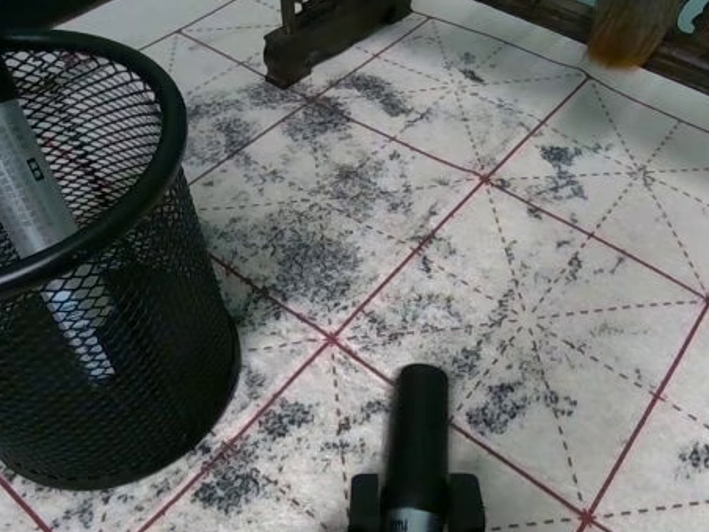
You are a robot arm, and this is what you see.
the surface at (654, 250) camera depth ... 9.3 inches
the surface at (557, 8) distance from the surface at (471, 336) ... 5.3 inches
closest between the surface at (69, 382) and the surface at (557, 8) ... the surface at (69, 382)
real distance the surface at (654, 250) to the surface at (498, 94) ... 4.4 inches
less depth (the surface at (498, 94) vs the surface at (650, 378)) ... the surface at (650, 378)
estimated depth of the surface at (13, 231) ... 6.2 inches
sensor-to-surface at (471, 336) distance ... 8.4 inches
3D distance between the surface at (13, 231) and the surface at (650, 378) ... 7.7 inches
